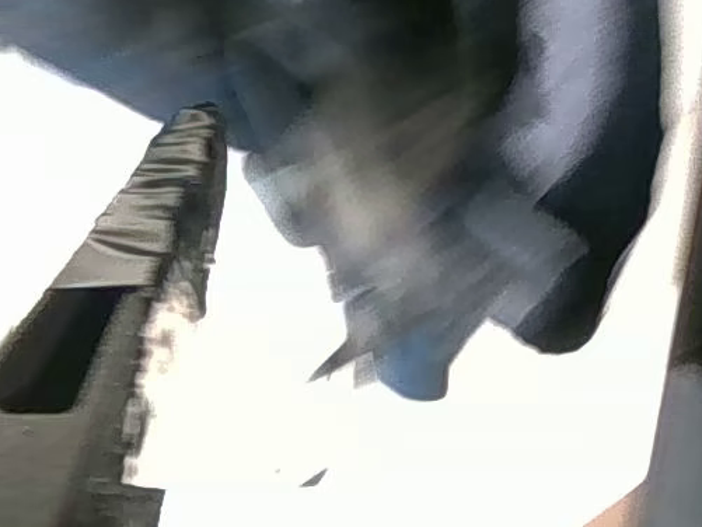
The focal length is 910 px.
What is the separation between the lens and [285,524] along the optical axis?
37.6 centimetres

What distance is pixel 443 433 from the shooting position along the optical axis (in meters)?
0.413

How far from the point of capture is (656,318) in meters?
0.474

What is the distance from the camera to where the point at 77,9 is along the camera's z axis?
0.176 m
